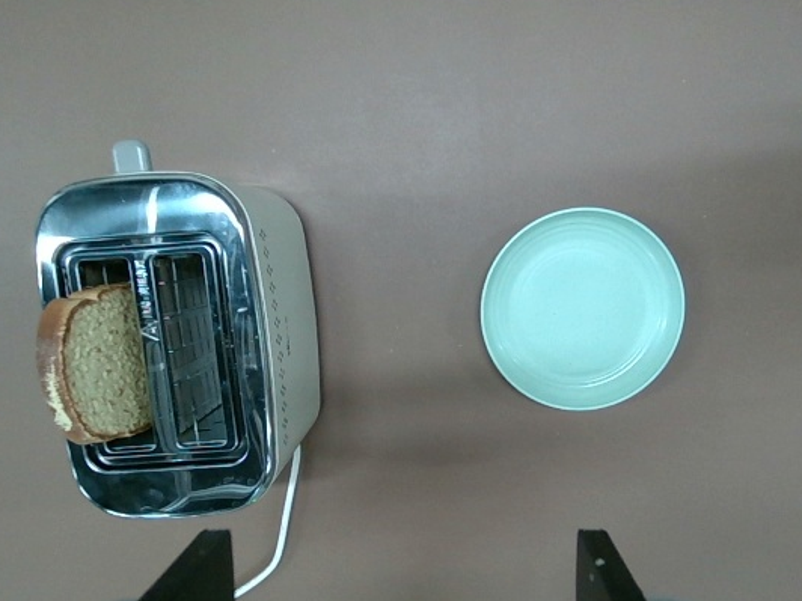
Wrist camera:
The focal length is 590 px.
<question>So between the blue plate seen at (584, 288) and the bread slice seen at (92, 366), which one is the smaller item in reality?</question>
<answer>the bread slice</answer>
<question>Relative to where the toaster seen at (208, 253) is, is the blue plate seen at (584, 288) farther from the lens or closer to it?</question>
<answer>farther</answer>
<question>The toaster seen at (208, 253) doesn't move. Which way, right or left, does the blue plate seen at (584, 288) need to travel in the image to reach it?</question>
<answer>left</answer>
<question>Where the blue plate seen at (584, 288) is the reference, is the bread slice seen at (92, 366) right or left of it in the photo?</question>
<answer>left</answer>
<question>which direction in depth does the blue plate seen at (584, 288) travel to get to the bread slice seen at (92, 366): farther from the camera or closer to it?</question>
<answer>closer</answer>
